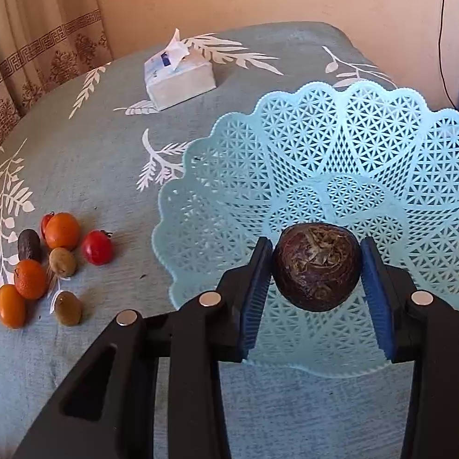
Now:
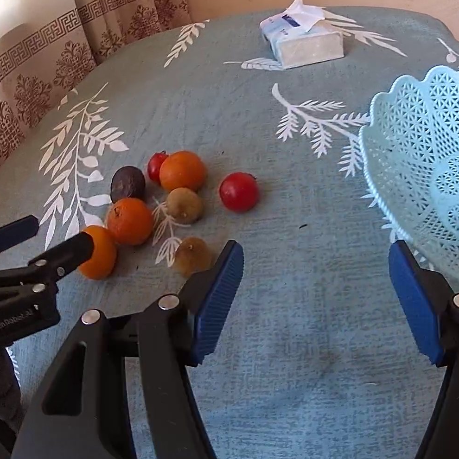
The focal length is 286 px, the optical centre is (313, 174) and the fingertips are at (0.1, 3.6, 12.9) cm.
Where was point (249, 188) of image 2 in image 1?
[103, 244]
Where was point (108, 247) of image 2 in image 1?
[17, 302]
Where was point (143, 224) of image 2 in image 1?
[38, 281]
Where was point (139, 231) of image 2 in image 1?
[36, 287]
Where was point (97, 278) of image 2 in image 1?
[15, 327]
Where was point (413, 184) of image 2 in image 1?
[239, 228]
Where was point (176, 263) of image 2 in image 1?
[56, 314]
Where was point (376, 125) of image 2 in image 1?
[188, 176]
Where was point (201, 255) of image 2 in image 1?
[69, 306]
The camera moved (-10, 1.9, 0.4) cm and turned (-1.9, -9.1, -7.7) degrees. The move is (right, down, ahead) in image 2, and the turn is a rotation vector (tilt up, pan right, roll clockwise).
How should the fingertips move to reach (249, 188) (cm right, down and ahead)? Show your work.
Same point in image 1: (103, 244)
Lens distortion: too large to triangulate
Estimated depth ≈ 20.1 cm
Right of the camera = (x − centre x) × depth / focal length = (249 − 313) × 20.1 / 286 = -4.5 cm
Down from the camera = (y − centre y) × depth / focal length = (188 − 174) × 20.1 / 286 = 1.0 cm
Offset = (right, down, depth) − fingertips = (-4.5, 1.0, 20.1) − (0.1, 3.6, 12.9) = (-4.6, -2.6, 7.2) cm
Would the fingertips close on that exact spot? no
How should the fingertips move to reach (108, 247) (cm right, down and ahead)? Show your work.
Same point in image 1: (17, 302)
Lens distortion: too large to triangulate
Estimated depth ≈ 16.5 cm
Right of the camera ≈ -15.0 cm
Down from the camera ≈ 5.4 cm
Offset = (right, down, depth) − fingertips = (-15.0, 5.4, 16.5) − (0.1, 3.6, 12.9) = (-15.1, 1.8, 3.6) cm
Would the fingertips close on that exact spot? no
